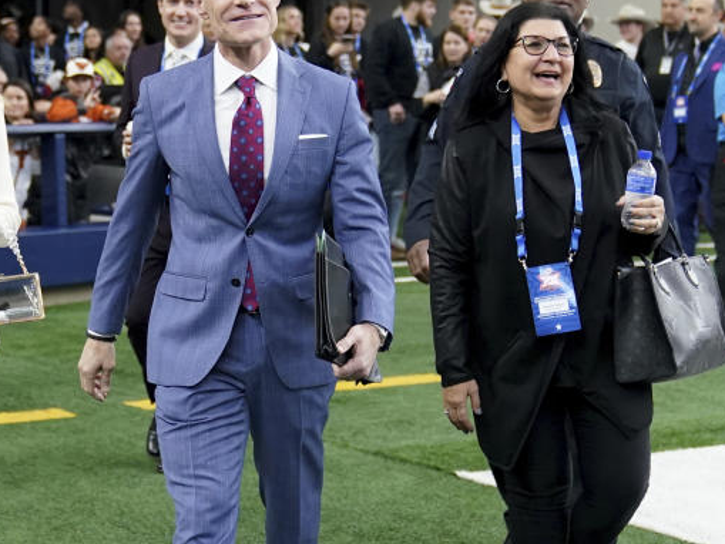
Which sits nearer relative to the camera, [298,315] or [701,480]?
[298,315]

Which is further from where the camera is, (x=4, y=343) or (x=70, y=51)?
(x=70, y=51)

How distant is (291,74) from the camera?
457 centimetres

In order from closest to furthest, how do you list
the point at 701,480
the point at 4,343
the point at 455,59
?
the point at 701,480 < the point at 4,343 < the point at 455,59

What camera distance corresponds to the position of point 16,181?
13.0 metres

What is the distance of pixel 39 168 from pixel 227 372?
8.89 meters

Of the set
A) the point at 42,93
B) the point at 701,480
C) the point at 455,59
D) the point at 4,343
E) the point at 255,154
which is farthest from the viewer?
the point at 42,93

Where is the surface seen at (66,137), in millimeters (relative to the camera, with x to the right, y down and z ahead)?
(-2116, -962, 13203)

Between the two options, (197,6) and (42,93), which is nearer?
(197,6)

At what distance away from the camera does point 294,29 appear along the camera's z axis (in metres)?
17.9

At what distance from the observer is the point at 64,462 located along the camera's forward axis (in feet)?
25.7

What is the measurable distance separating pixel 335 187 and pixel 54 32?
1739cm

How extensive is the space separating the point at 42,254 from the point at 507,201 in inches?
332

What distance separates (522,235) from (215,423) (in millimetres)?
957

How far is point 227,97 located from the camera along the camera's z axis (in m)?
4.54

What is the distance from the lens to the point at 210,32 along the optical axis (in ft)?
15.2

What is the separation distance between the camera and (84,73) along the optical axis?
51.0 feet

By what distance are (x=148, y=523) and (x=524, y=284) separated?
242cm

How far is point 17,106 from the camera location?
45.2 feet

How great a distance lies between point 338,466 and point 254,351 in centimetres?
339

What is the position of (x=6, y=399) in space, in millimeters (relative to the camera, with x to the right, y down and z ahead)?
(-1818, 650, 9386)

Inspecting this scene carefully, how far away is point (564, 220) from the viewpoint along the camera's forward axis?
4.83m

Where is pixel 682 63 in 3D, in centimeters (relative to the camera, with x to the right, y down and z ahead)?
(247, -161, 1448)
